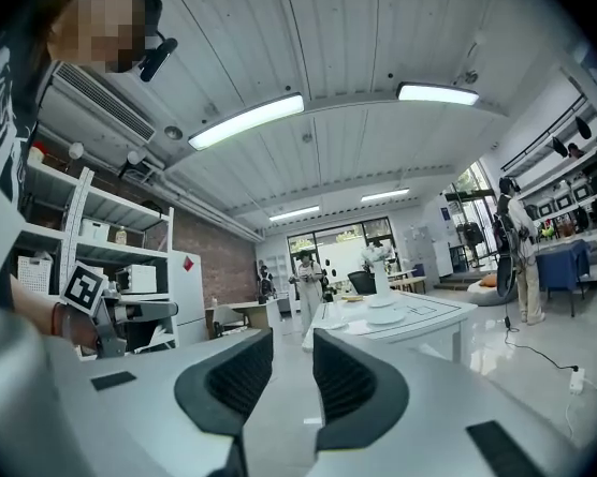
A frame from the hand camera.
Prompt: Could you estimate how far the table located at (420, 321) is from the camera?
Response: ~42 cm

